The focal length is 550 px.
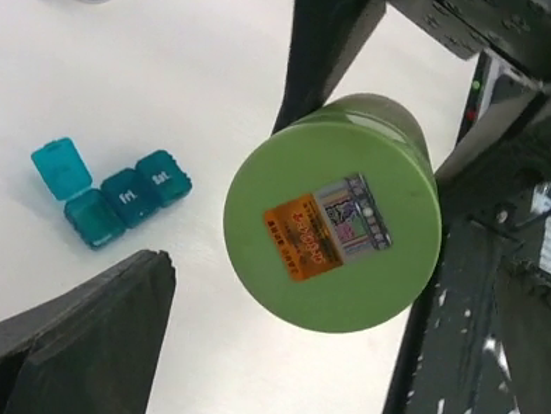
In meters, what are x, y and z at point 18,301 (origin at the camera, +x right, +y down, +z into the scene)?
(-0.169, 0.062, 0.389)

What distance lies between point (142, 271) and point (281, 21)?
0.457m

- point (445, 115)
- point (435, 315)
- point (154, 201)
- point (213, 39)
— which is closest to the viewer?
point (154, 201)

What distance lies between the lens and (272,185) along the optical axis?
0.402ft

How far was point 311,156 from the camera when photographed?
12.0 cm

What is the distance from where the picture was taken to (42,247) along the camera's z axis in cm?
40.6

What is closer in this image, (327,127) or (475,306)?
(327,127)

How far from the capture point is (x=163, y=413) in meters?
0.389

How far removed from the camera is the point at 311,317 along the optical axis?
128 mm

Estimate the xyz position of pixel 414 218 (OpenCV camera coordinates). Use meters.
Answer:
(0.031, 0.002, 0.118)

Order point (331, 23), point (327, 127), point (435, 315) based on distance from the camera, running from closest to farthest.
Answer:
point (327, 127)
point (331, 23)
point (435, 315)

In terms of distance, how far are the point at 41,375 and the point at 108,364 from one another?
25 millimetres

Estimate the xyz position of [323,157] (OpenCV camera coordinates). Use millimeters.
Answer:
(11, -11, 119)

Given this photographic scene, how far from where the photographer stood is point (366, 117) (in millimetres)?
124

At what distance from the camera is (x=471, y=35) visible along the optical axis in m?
0.163

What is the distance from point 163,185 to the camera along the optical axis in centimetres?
42.4

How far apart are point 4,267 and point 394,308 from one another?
0.341 metres

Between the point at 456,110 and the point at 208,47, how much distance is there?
26.7cm

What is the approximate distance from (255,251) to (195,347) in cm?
30.3

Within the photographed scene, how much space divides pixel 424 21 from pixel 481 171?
0.066m

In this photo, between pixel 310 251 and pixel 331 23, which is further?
pixel 331 23

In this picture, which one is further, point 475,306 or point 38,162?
point 475,306

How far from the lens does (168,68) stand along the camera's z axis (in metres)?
0.487
